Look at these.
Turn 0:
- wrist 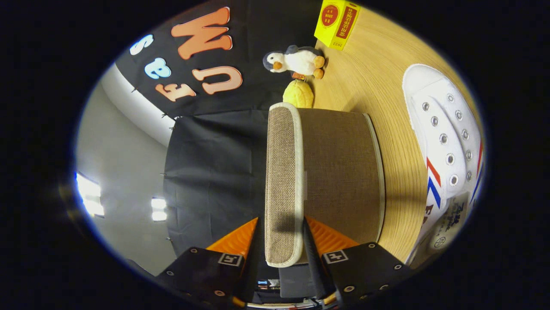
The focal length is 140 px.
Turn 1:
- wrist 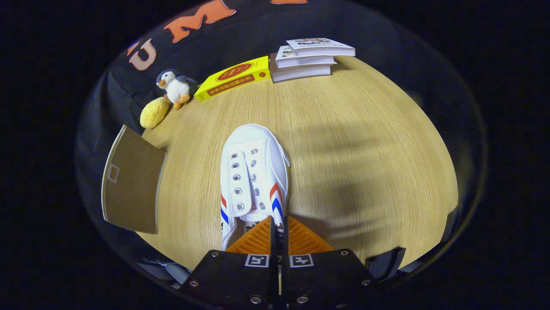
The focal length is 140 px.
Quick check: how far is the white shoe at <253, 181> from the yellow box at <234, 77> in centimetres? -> ~36.5 cm
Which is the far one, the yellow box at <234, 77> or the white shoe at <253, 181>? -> the yellow box
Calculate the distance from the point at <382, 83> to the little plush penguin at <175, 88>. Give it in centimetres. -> ~68.5 cm
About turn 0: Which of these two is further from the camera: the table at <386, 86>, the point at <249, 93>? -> the point at <249, 93>
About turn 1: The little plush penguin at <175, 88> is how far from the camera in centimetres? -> ~35.9 cm
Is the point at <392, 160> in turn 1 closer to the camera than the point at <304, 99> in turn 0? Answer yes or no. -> yes
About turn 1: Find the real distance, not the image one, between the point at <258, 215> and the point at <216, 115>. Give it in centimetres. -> ~29.1 cm
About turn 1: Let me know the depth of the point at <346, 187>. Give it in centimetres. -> ~16.4 cm
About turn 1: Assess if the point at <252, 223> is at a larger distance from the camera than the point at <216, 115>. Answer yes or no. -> no
